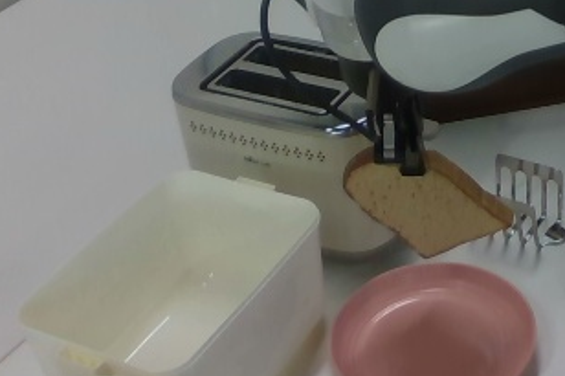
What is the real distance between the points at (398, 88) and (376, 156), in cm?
6.1
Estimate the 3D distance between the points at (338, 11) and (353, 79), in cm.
8.1
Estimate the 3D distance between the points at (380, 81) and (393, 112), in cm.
3.6
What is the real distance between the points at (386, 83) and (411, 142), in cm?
9.7
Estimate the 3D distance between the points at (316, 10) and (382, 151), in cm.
13.8
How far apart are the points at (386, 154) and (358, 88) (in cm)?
5.9
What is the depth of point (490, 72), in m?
0.687
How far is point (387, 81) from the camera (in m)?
0.858
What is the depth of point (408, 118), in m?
0.913
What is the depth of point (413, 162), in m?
0.926
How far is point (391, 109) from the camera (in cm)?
88.0
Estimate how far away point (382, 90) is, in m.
0.864
